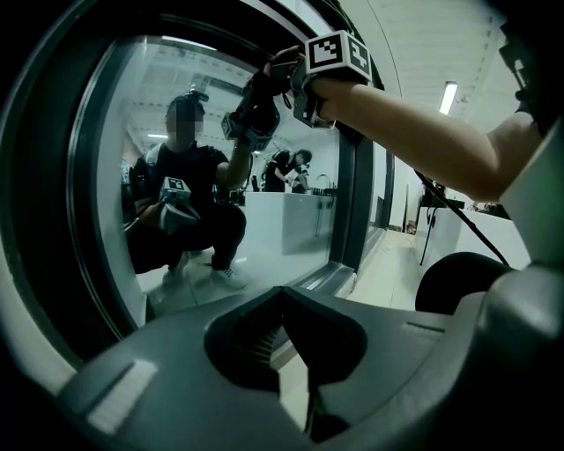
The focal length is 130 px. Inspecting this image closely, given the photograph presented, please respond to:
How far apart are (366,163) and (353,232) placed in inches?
14.69

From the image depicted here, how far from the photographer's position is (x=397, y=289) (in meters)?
0.711

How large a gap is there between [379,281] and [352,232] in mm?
529

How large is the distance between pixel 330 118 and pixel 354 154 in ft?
1.802

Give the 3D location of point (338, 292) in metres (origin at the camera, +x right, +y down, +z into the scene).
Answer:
(0.268, 0.333, 0.572)

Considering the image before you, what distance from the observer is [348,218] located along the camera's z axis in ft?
2.287

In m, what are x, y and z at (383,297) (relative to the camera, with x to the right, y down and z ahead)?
(0.641, 0.468, 0.665)

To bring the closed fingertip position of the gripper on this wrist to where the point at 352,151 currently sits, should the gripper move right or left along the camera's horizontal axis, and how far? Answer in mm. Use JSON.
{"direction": "right", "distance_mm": 356}

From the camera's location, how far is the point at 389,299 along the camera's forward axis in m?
0.633

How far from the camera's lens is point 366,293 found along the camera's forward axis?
724mm

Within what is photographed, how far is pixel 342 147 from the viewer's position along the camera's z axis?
2.082 ft

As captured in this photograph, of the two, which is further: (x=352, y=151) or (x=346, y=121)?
(x=352, y=151)

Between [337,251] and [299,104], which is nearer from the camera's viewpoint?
[299,104]

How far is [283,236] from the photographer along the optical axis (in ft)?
3.944

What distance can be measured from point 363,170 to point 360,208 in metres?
0.199

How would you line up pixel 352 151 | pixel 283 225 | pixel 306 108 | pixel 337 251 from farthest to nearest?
pixel 283 225 > pixel 337 251 > pixel 352 151 > pixel 306 108

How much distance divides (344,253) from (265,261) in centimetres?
63.9

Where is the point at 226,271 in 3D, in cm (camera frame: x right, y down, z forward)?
(-37.0, 31.1, 79.8)

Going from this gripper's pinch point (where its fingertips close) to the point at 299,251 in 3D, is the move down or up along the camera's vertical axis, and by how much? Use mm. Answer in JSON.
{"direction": "down", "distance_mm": 223}

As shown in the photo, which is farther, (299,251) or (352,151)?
(299,251)

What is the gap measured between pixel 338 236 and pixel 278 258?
1.979 ft

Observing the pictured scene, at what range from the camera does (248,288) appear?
2.464 feet

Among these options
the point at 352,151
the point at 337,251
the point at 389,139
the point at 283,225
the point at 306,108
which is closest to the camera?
the point at 389,139

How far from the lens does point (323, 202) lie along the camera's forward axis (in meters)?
1.593

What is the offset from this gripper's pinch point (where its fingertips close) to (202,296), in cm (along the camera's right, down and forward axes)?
(-46.2, 35.5, 51.7)

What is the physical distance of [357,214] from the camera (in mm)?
663

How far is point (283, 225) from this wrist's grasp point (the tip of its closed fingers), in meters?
1.065
